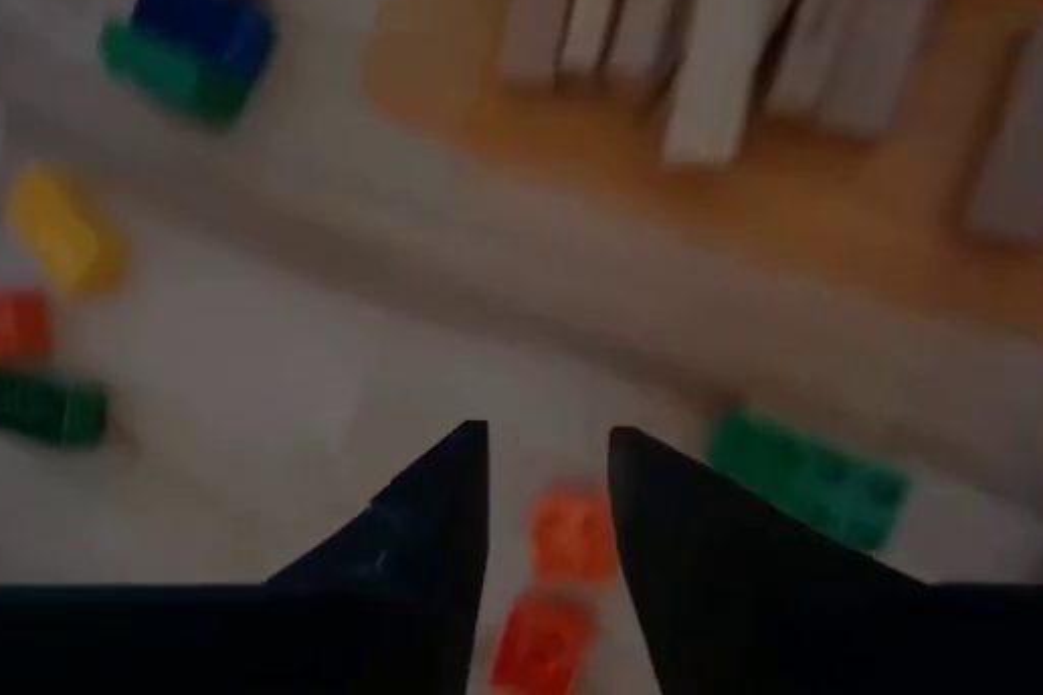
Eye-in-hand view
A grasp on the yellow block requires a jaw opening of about 0.038 meters.
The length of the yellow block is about 0.074 meters.
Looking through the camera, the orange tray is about 0.241 meters away.
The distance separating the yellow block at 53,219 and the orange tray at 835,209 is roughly 0.362 meters.
